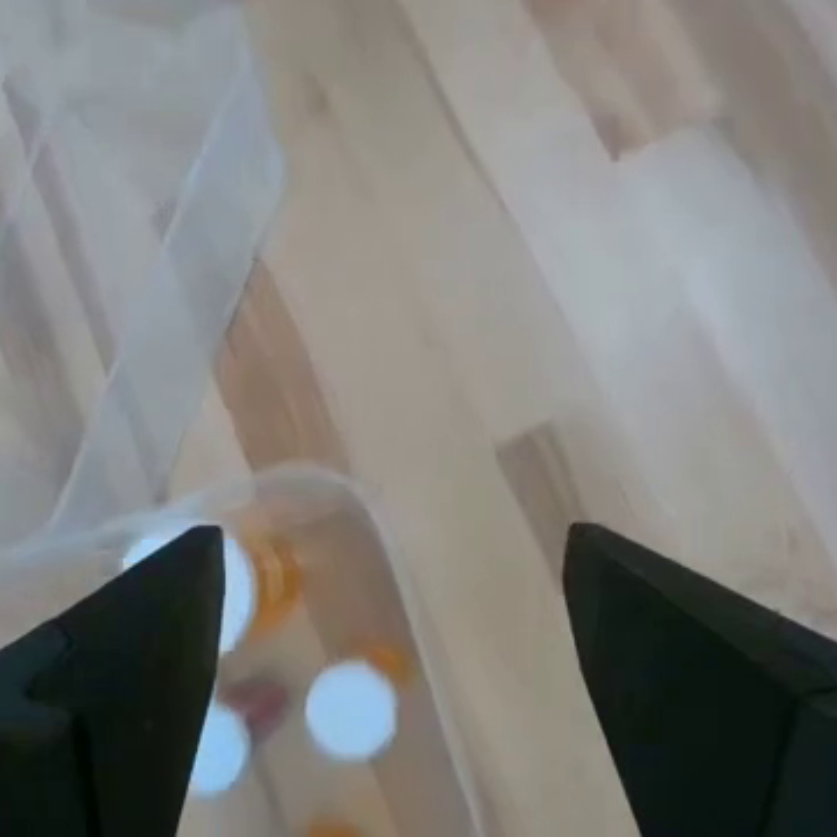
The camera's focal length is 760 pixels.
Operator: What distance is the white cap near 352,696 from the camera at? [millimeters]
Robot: 223 millimeters.
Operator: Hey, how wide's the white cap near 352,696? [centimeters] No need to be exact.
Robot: 3 centimeters.
